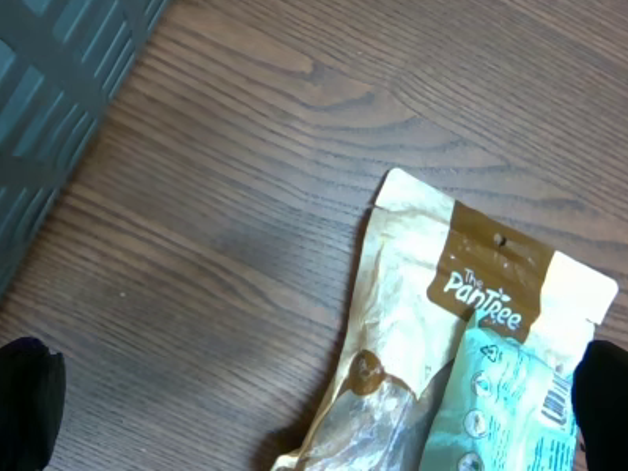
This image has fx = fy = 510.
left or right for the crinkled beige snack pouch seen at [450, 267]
I'd say right.
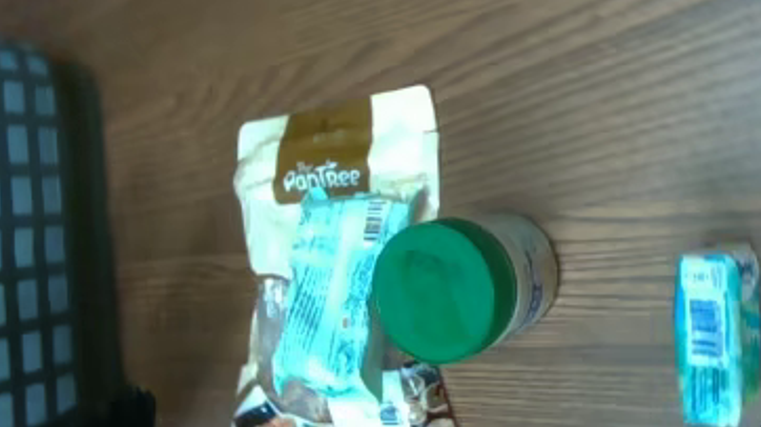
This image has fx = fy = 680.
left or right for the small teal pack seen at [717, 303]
I'd say right.
